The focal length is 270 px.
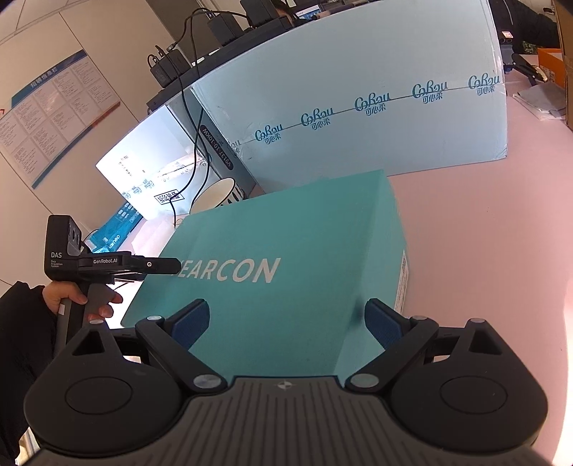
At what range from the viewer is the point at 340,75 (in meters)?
0.299

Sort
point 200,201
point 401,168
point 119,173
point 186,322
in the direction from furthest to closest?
point 119,173 → point 200,201 → point 401,168 → point 186,322

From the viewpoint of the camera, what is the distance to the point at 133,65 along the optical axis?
185.4cm

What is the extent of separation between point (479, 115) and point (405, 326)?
1.174 ft

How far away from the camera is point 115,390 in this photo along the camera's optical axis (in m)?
0.046

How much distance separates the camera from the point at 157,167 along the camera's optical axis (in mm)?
560

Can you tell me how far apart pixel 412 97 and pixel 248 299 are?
32.4 centimetres

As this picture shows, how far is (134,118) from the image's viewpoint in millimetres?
1957

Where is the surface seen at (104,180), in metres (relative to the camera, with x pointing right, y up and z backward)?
(-1.441, 0.486, -1.737)

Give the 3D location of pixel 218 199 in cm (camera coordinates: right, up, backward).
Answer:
(-12.9, 8.2, -50.6)

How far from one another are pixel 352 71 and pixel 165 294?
0.348 meters

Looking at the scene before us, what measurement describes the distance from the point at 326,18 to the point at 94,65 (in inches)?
98.09

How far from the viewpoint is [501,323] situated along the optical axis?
195 mm

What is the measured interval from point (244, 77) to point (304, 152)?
15.3cm

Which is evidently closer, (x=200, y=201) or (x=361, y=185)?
(x=361, y=185)

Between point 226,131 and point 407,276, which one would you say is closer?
point 407,276

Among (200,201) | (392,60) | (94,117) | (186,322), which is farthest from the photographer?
(94,117)

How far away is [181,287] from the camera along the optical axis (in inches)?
9.33

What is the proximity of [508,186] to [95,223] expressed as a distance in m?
2.254

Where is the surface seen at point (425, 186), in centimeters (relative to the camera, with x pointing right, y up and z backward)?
(21.3, 8.4, -36.3)

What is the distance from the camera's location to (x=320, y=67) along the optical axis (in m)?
0.297

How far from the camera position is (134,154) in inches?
21.39

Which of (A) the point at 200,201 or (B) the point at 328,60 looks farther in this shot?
(A) the point at 200,201
